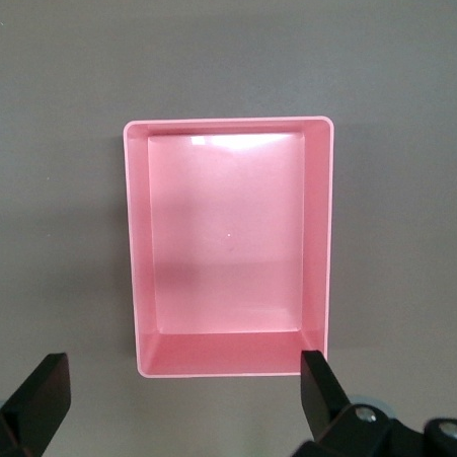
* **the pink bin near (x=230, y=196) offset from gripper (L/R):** right by 1.6 in
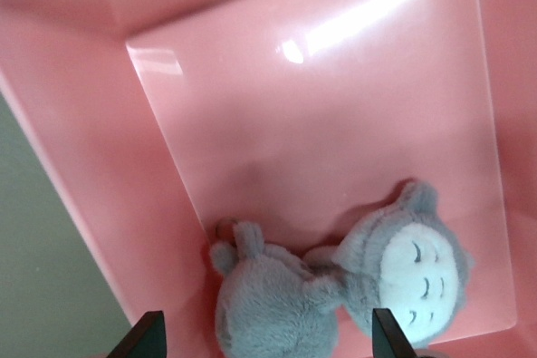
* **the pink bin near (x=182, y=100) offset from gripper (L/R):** left by 2.5 in
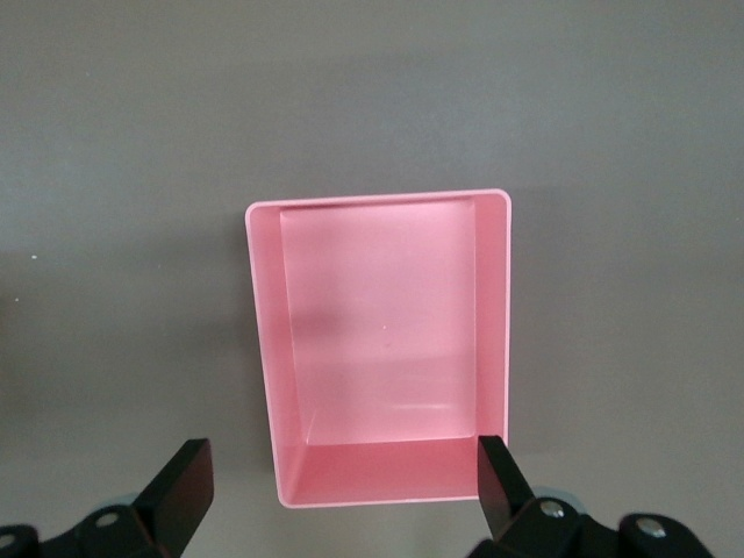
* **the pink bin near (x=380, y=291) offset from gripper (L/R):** right by 0.8 in
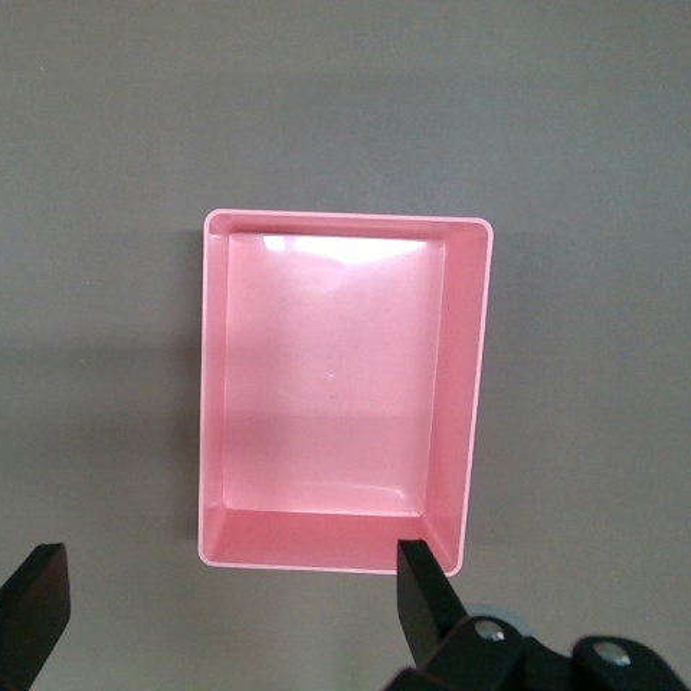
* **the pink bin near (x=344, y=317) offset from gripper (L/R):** right by 3.6 in
